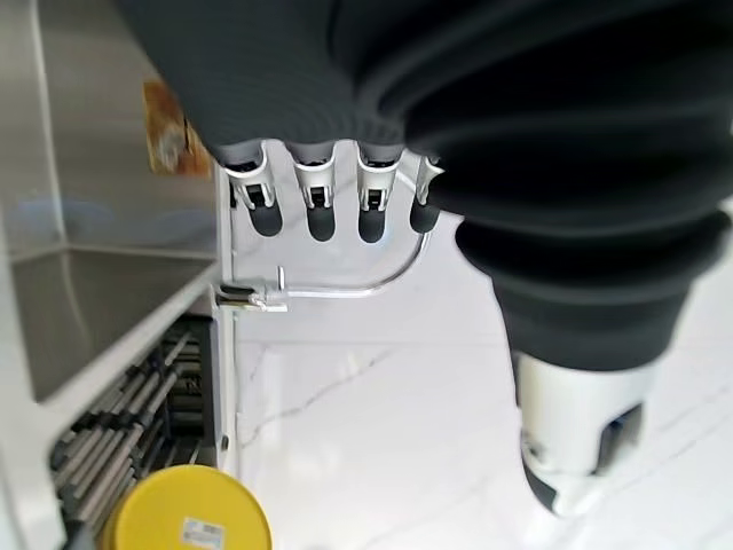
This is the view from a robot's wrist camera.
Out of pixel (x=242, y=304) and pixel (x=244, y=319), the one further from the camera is pixel (x=244, y=319).
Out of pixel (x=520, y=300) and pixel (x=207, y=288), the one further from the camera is pixel (x=207, y=288).
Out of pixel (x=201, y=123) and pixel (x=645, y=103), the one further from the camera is pixel (x=201, y=123).
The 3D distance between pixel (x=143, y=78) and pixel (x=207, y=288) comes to 25.8 centimetres.
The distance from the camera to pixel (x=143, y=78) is 41.3 centimetres.
